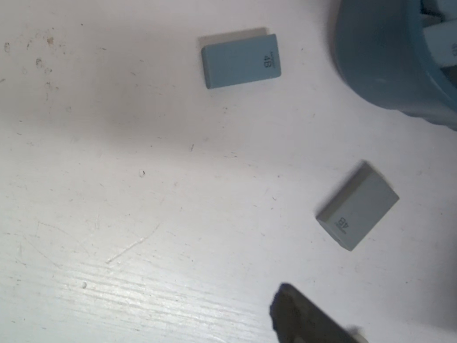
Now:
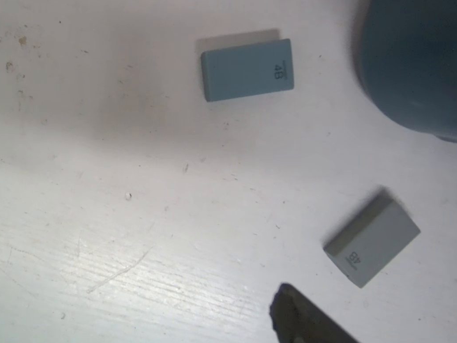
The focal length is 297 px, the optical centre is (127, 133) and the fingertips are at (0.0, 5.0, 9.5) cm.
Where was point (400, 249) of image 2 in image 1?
[382, 214]
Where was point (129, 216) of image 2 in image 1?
[143, 191]
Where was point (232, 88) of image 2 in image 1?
[229, 77]
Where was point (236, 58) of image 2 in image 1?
[231, 50]
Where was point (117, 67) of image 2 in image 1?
[131, 61]
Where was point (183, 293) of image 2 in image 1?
[193, 262]
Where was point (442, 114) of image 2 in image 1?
[403, 90]
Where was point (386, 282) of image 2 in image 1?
[374, 248]
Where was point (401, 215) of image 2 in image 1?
[381, 183]
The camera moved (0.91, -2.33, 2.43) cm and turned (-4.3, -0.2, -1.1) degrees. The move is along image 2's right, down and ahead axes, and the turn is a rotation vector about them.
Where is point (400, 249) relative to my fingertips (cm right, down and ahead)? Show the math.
Match in image 1: (382, 214)
Lens distortion: small
With the camera's turn undone = (382, 214) rotated by (4.3, 0.2, 1.1) degrees = (378, 195)
Parallax in y = 195 − 249 = -54 px
Pixels from centre = 195 − 133 = 62 px
Depth = (focal length × move down − pixels from centre × move ahead) / parallax = (297 × (-2.33) − 62 × 2.43) / (-54) = (-692.01 − 150.66) / (-54) = -842.67 / (-54) = 15.6 cm
Right of the camera ≈ 14.4 cm
Down from the camera ≈ 5.7 cm
From the fingertips = (right, down, depth) − fingertips = (14.4, 5.7, 15.6) − (0.0, 5.0, 9.5) = (14.4, 0.7, 6.1) cm
If I closed now, would that point be between the fingertips? no
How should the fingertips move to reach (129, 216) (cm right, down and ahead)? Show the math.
Match in image 1: (143, 191)
Lens distortion: small
With the camera's turn undone = (143, 191) rotated by (4.3, 0.2, 1.1) degrees = (143, 168)
Parallax in y = 168 − 216 = -48 px
Pixels from centre = 168 − 133 = 35 px
Depth = (focal length × move down − pixels from centre × move ahead) / parallax = (297 × (-2.33) − 35 × 2.43) / (-48) = (-692.01 − 85.05) / (-48) = -777.06 / (-48) = 16.2 cm
Right of the camera ≈ 0.1 cm
Down from the camera ≈ 4.2 cm
From the fingertips = (right, down, depth) − fingertips = (0.1, 4.2, 16.2) − (0.0, 5.0, 9.5) = (0.1, -0.8, 6.7) cm
If I closed now, would that point be between the fingertips? no
